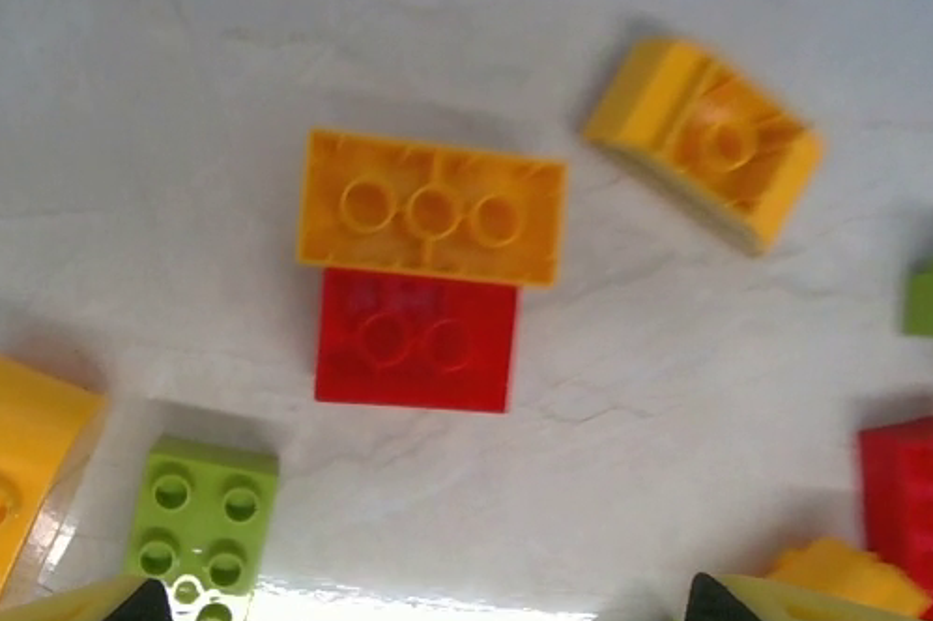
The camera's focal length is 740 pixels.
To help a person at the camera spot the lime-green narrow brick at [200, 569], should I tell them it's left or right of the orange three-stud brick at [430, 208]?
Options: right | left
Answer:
left
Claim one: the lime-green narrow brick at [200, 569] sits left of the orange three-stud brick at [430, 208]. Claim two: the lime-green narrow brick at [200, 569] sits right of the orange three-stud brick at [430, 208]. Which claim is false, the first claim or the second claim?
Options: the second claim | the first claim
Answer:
the second claim
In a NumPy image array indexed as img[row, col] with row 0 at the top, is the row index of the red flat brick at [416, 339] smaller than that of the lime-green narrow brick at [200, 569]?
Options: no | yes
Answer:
yes
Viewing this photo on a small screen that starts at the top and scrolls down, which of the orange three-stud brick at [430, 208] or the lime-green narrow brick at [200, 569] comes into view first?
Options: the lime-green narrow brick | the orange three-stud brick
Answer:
the orange three-stud brick
